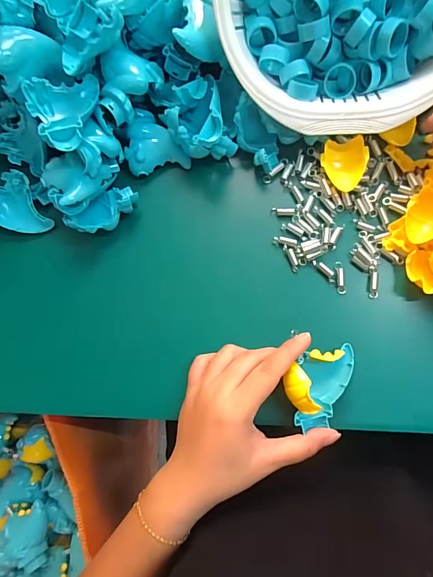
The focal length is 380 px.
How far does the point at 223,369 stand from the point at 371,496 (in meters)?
0.179

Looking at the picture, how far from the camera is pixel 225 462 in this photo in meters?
0.272

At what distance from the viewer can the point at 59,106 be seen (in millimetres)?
330

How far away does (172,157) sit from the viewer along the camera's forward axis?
367mm

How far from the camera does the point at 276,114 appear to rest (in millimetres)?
323

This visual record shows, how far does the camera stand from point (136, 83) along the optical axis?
0.327m

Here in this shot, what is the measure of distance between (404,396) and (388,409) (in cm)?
1.9

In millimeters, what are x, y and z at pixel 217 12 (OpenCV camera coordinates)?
(2, -203, 293)

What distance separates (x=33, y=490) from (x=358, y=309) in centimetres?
45.0

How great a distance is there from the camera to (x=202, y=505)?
277 mm

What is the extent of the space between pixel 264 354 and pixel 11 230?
26.6 centimetres

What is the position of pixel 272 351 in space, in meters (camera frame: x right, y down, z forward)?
(0.046, 0.051, 0.298)

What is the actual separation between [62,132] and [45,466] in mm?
406

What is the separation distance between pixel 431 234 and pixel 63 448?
1.408 ft

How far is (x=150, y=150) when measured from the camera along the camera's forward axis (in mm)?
361

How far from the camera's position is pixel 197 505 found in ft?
0.909

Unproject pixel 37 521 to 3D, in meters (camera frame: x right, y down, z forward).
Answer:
(-0.215, 0.282, 0.446)

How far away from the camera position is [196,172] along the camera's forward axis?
37.6 cm
